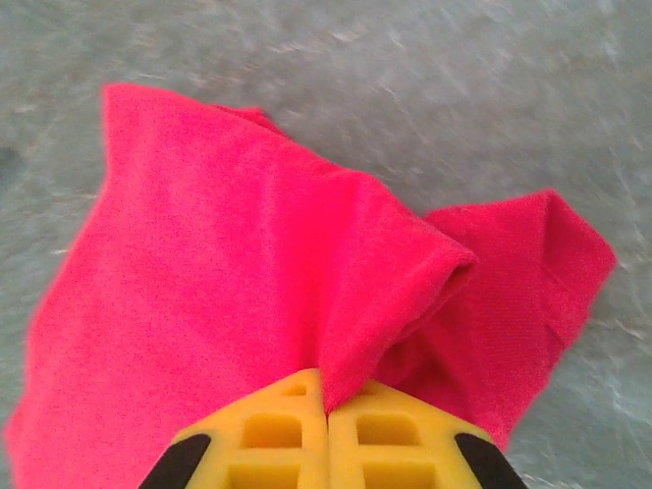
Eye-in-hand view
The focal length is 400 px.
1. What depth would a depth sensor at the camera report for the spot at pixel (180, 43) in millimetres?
217
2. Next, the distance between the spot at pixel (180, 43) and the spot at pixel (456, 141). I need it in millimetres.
165
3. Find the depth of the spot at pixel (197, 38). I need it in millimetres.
212
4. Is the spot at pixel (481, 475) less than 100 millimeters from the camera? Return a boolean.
True
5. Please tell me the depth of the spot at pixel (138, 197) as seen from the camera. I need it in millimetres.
146
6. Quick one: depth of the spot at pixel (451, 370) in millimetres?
110
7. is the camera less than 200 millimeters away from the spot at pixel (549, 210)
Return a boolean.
True
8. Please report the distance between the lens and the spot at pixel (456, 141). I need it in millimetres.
143
